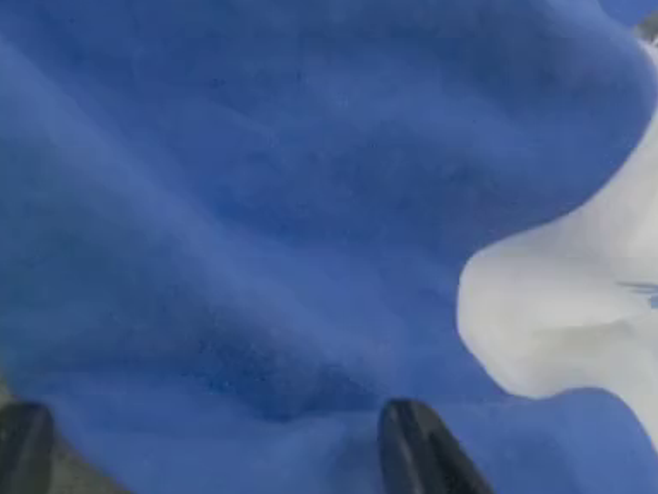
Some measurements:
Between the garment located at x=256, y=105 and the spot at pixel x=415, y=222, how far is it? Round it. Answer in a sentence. From the spot at pixel x=415, y=222 to the garment located at x=256, y=105 it is 0.03 m.
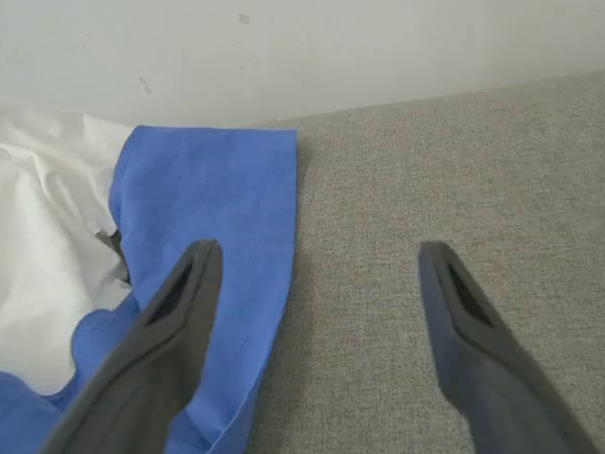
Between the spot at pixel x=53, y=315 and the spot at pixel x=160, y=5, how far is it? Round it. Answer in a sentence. From the spot at pixel x=160, y=5 to the spot at pixel x=53, y=315 it is 0.32 m.
